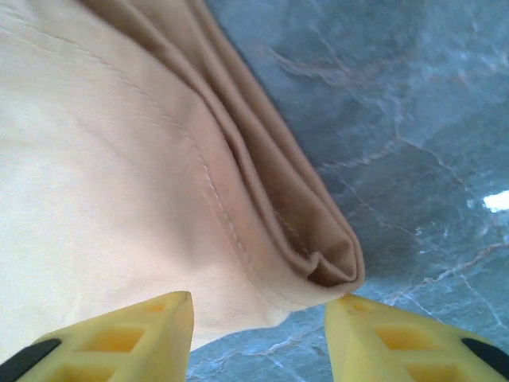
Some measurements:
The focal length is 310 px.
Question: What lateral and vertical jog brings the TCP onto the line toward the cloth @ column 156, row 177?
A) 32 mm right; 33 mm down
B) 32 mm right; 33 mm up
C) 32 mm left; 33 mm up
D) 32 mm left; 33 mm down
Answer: C)

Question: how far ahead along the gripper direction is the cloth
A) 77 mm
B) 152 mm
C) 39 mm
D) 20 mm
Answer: D)

